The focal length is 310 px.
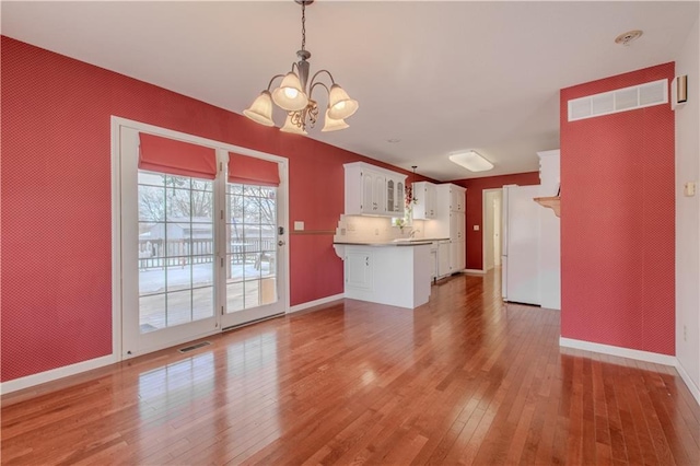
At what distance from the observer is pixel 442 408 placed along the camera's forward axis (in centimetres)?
205

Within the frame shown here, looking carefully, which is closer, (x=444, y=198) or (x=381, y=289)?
(x=381, y=289)

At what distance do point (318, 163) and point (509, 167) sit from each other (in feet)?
15.1

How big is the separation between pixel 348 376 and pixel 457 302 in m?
3.06

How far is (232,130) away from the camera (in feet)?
12.4

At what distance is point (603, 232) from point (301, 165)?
3695 millimetres

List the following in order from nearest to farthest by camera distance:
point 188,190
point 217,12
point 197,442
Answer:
point 197,442
point 217,12
point 188,190

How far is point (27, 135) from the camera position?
2.37 m

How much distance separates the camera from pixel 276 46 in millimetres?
2424

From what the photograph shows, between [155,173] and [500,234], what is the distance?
9.00 metres

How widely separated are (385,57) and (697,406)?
3.31 meters

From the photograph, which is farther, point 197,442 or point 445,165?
point 445,165

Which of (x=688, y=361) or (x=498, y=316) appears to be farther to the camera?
(x=498, y=316)

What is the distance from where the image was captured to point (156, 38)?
2324 millimetres

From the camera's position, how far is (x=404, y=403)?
212 centimetres

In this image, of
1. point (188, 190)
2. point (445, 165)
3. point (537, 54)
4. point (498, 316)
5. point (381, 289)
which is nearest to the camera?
point (537, 54)

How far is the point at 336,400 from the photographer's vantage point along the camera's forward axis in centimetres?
216

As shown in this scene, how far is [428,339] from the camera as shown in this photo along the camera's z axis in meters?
3.34

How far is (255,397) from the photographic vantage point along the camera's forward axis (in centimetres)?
221

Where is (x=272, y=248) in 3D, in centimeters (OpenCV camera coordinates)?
(-106, 22, 427)

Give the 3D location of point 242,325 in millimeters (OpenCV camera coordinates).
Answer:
(-1330, 1141, 3848)

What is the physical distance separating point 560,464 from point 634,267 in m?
2.12

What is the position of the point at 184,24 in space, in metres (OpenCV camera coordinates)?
(-1.15, -1.45, 2.16)
